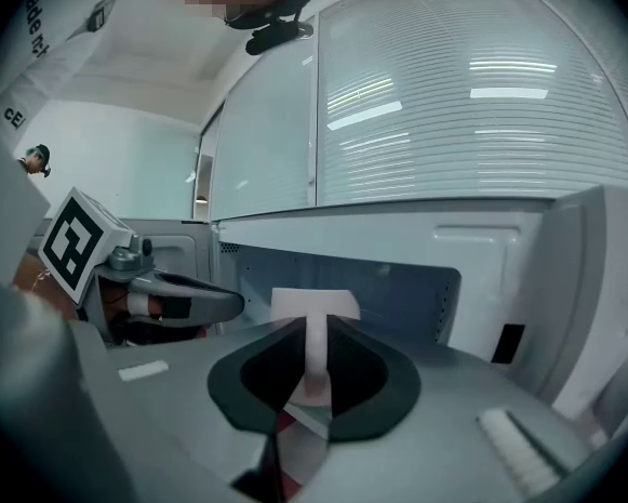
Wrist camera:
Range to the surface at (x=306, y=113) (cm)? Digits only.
56.2
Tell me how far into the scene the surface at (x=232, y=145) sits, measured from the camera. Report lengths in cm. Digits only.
105.7
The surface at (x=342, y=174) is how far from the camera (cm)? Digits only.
49.1
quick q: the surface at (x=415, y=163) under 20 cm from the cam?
no
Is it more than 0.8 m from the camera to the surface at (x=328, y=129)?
no
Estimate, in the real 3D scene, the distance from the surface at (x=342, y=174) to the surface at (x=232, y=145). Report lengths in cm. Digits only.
108.6
